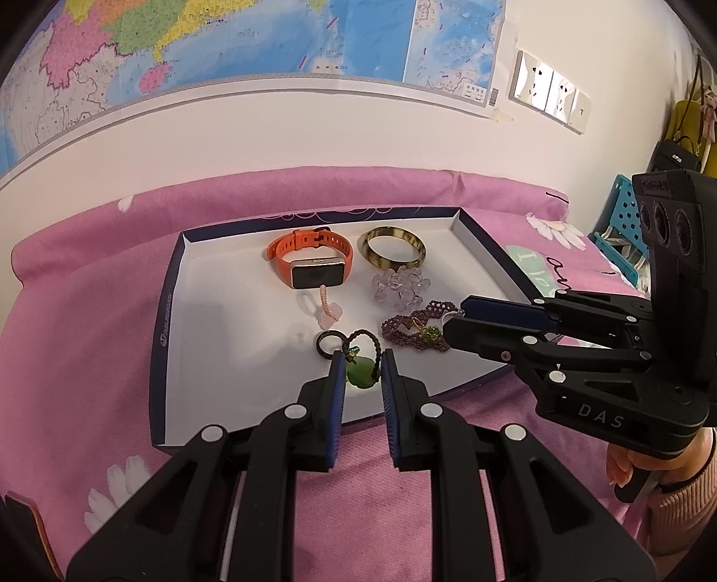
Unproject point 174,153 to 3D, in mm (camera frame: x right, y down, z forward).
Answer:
(-205, -149, 225)

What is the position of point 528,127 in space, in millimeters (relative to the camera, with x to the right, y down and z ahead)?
(276, -267, 336)

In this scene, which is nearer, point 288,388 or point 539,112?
point 288,388

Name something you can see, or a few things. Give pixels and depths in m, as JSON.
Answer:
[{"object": "green pendant", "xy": [362, 375], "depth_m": 0.119}, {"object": "tray", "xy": [179, 314], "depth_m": 0.175}]

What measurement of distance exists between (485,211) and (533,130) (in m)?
0.20

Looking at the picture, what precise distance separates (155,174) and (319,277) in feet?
0.77

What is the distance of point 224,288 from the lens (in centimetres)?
20.4

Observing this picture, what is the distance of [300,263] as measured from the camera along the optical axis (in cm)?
20.3

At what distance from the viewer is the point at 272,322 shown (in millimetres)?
190

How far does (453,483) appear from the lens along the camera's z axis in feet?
0.16

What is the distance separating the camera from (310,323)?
7.64 inches

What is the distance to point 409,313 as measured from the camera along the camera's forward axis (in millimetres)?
214

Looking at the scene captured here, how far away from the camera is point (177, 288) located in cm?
18.1

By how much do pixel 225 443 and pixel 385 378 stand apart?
0.198ft

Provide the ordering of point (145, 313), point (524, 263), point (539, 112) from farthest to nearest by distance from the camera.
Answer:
point (539, 112) → point (524, 263) → point (145, 313)

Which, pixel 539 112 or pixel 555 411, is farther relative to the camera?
pixel 539 112

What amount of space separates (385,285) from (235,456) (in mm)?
176

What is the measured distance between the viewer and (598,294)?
0.429 feet
